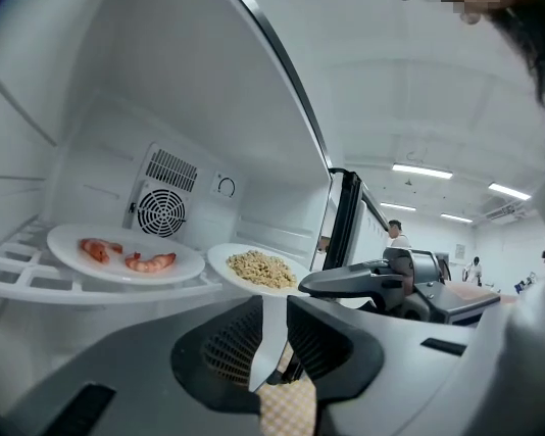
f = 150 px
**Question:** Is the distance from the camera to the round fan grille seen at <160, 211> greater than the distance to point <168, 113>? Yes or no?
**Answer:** Yes

